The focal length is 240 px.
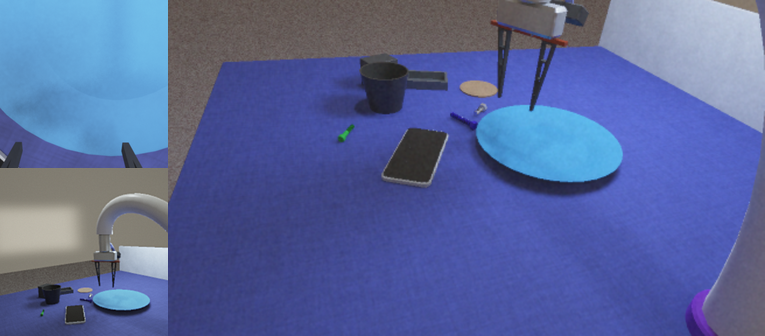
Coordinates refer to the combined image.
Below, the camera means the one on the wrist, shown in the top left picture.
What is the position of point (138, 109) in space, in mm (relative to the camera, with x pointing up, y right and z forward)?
(-25, 52, 235)

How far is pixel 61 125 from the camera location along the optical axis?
0.229 m

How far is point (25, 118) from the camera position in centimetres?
21.9

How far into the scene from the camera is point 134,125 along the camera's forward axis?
238 mm

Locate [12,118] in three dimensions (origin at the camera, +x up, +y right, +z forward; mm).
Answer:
(-31, -64, 216)

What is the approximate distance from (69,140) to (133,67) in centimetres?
9.1

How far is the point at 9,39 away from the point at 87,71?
0.234 ft

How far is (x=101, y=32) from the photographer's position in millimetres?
202

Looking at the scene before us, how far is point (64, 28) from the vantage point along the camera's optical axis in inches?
7.85

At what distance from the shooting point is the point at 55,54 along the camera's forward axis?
0.209 meters

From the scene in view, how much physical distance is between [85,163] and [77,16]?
6.39 inches

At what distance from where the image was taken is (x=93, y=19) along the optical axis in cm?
19.7

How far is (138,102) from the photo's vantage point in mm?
234

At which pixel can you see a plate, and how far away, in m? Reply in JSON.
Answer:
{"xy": [101, 68], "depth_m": 0.217}
